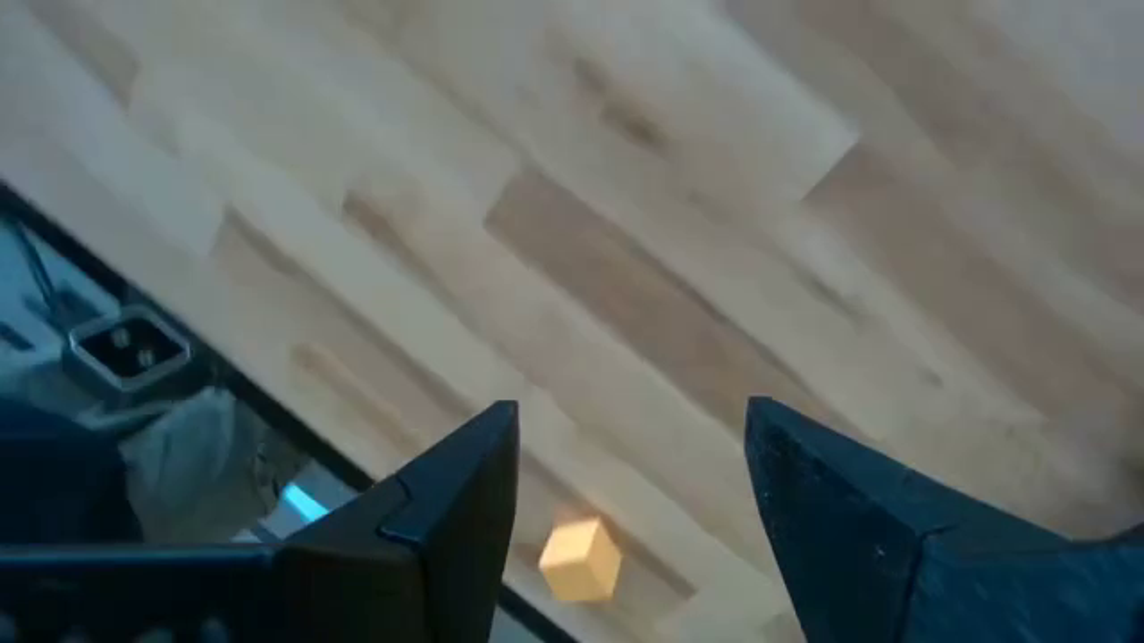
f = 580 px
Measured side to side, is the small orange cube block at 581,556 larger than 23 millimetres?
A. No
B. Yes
B
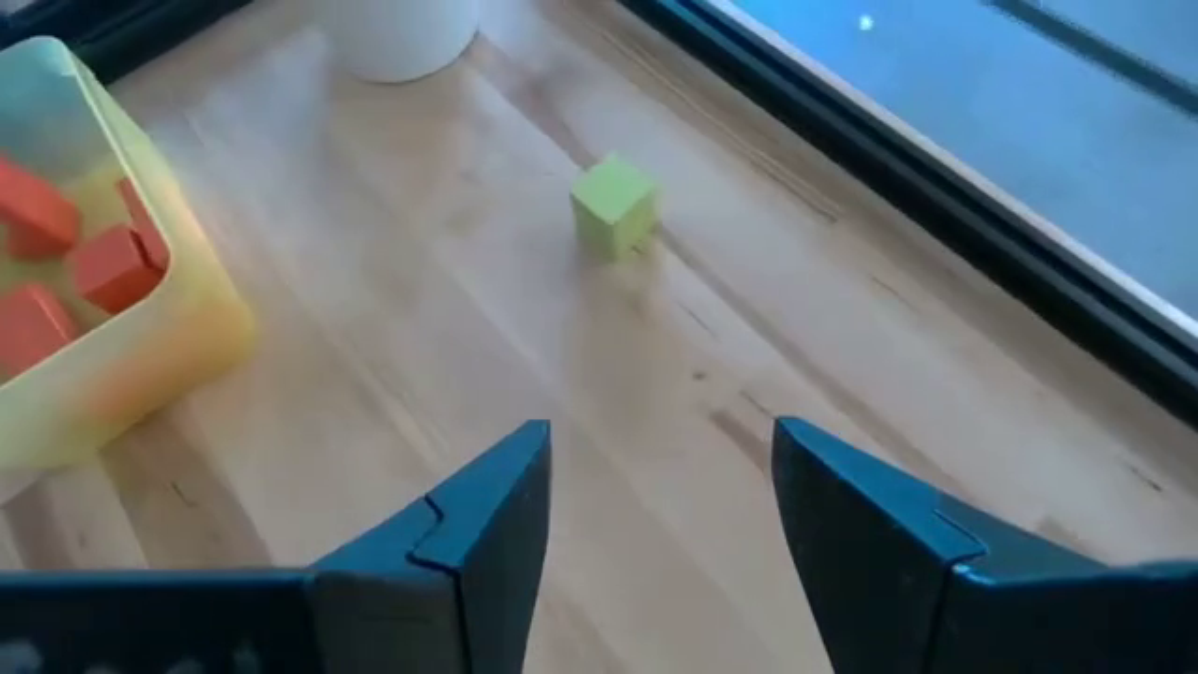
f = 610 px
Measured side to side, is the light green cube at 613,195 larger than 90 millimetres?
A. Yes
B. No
B
